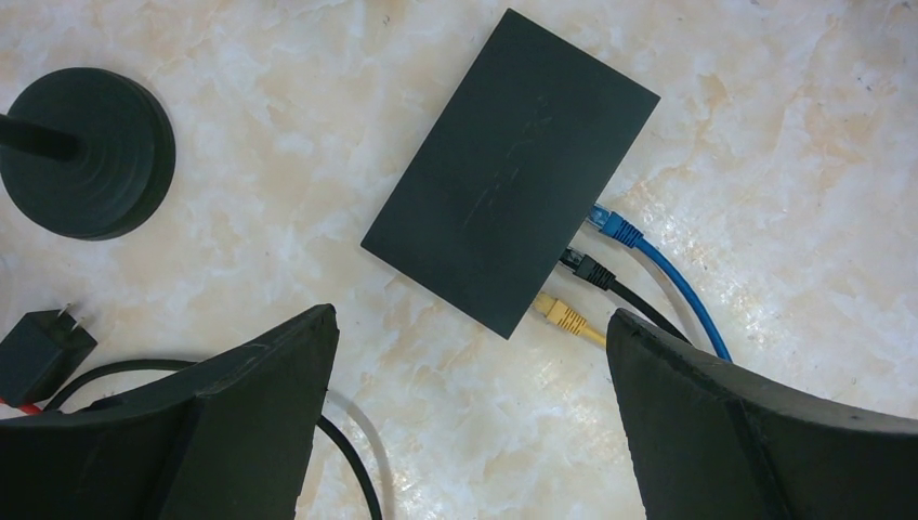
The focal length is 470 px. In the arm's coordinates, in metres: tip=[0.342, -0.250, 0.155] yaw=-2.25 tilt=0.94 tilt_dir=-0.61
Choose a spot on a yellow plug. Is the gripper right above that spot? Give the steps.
Yellow plug: at (549, 306)
Going straight down, the gripper lands at: (484, 309)
Offset right in the picture ≈ 0.037 m
Offset up in the picture ≈ 0.002 m
Picture right, in the arm's axes = (cos(yaw), sin(yaw)) = (cos(-2.25), sin(-2.25)) = (-0.628, -0.778)
Picture up, in the arm's axes = (-sin(yaw), cos(yaw)) = (0.778, -0.628)
Move = offset right * picture right + offset up * picture up = 0.037 * (-0.628, -0.778) + 0.002 * (0.778, -0.628) = (-0.022, -0.030) m
Goal = tip + move = (0.342, -0.250) + (-0.022, -0.030) = (0.320, -0.280) m
Length of the move = sqrt((-0.022)^2 + (-0.030)^2) = 0.037 m
Lined up (within 0.02 m)? 0.037 >= 0.02, so no
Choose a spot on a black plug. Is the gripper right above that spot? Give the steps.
Black plug: at (46, 346)
Going straight down, the gripper lands at: (484, 309)
Offset right in the picture ≈ -0.264 m
Offset up in the picture ≈ -0.024 m
Picture right, in the arm's axes = (cos(yaw), sin(yaw)) = (cos(-2.25), sin(-2.25)) = (-0.628, -0.778)
Picture up, in the arm's axes = (-sin(yaw), cos(yaw)) = (0.778, -0.628)
Move = offset right * picture right + offset up * picture up = -0.264 * (-0.628, -0.778) + (-0.024) * (0.778, -0.628) = (0.147, 0.220) m
Goal = tip + move = (0.342, -0.250) + (0.147, 0.220) = (0.489, -0.030) m
Length of the move = sqrt(0.147^2 + 0.220^2) = 0.265 m
Lined up (within 0.02 m)? 0.265 >= 0.02, so no
